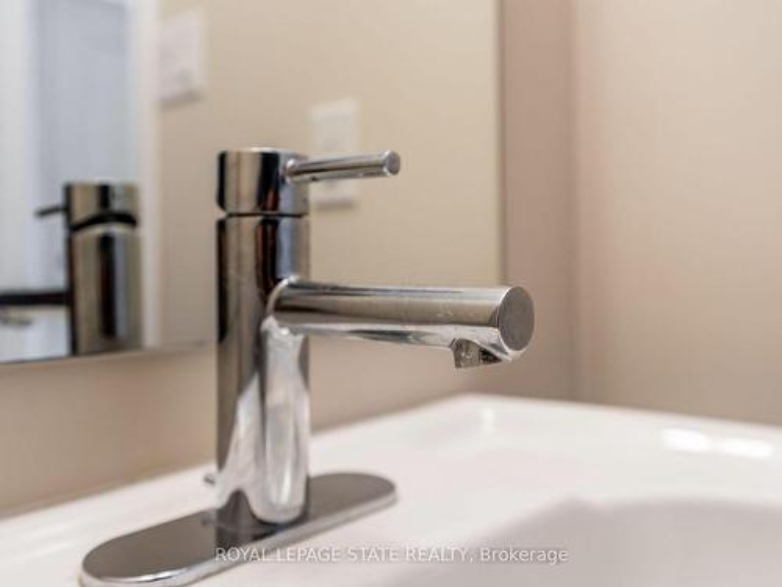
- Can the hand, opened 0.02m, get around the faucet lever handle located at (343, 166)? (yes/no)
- yes
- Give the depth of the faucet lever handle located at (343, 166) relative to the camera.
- 0.463m
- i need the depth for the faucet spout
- 0.433m
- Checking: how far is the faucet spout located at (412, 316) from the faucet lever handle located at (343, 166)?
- 0.075m
